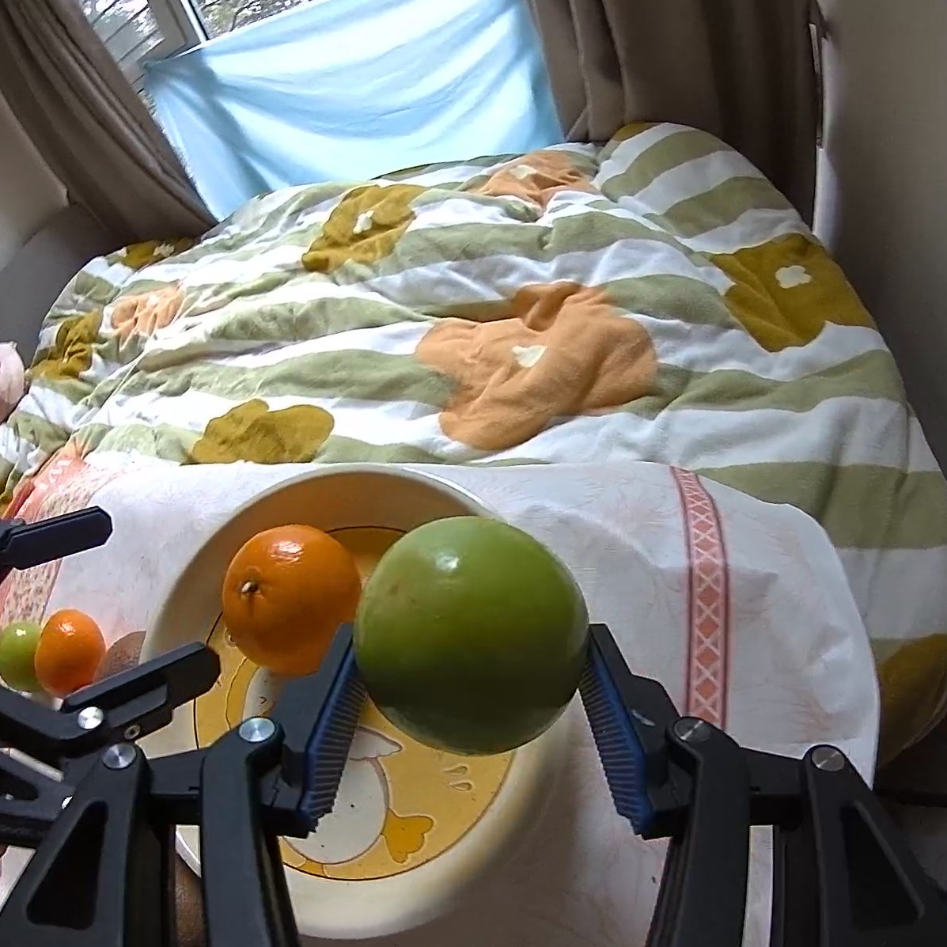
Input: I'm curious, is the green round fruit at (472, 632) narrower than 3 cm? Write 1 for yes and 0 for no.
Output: 0
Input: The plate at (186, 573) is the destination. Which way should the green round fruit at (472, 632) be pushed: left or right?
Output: left
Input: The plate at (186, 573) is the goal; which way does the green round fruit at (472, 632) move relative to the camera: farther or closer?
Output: farther
